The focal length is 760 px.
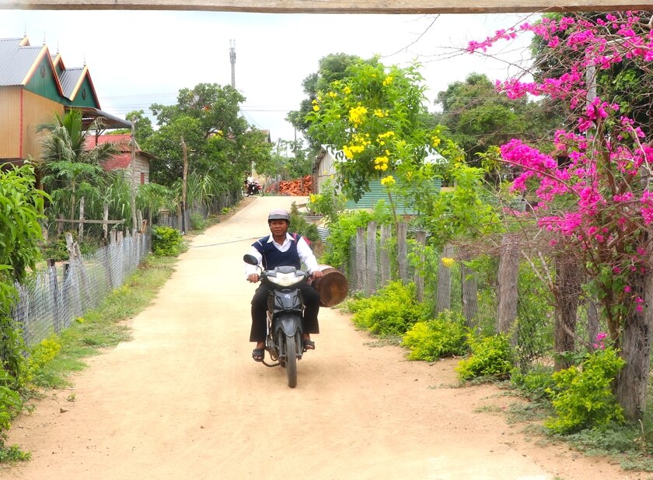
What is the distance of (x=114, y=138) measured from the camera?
135 ft

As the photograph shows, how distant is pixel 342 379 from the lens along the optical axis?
815cm

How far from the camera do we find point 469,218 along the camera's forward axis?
8.90 metres

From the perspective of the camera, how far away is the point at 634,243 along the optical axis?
17.6ft

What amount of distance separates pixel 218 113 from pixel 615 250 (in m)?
37.9

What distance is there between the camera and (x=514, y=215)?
6.57 meters

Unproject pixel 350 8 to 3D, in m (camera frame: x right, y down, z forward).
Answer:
(0.16, -1.54, 5.08)

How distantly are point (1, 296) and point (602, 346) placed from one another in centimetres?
442

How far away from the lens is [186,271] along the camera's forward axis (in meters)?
22.0

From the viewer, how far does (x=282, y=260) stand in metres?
8.37

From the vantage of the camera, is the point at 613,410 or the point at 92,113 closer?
the point at 613,410

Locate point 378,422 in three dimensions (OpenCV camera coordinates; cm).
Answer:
(44, 154, 641)

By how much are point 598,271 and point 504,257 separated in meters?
1.99

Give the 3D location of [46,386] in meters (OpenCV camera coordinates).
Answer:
(-2.78, 1.45, 7.55)

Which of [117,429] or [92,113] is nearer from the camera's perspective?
[117,429]

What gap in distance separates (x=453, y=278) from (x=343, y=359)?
1669 mm

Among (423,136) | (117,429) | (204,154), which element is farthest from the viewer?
(204,154)

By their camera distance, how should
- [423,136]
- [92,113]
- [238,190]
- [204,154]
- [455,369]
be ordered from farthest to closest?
1. [238,190]
2. [204,154]
3. [92,113]
4. [423,136]
5. [455,369]

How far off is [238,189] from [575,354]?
46627 mm

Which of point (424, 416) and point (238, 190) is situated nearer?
point (424, 416)

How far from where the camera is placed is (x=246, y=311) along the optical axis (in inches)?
547

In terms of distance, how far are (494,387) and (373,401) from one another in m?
1.18

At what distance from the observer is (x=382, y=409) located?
22.5 ft
